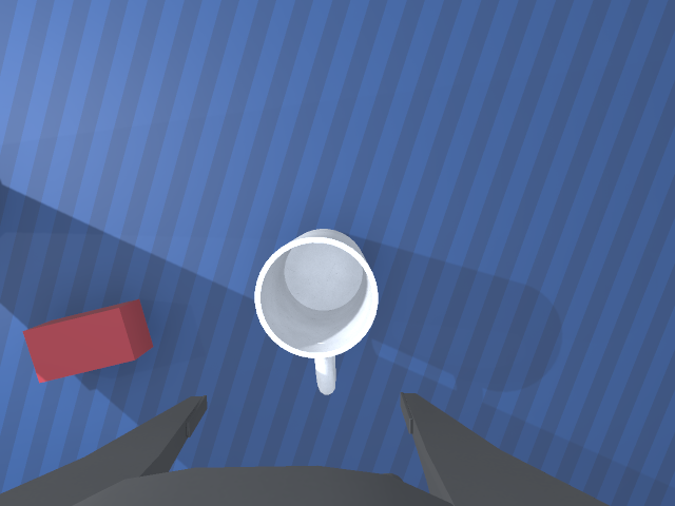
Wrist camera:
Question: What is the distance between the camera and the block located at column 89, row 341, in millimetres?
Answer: It's 301 mm away.

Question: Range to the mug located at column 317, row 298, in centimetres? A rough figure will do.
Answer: It's roughly 32 cm from the lens.

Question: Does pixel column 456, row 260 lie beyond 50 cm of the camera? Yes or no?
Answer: No.

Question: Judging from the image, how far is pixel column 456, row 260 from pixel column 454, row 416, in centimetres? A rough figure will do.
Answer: 12 cm or so.

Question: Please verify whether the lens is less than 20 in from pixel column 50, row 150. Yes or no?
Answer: Yes.

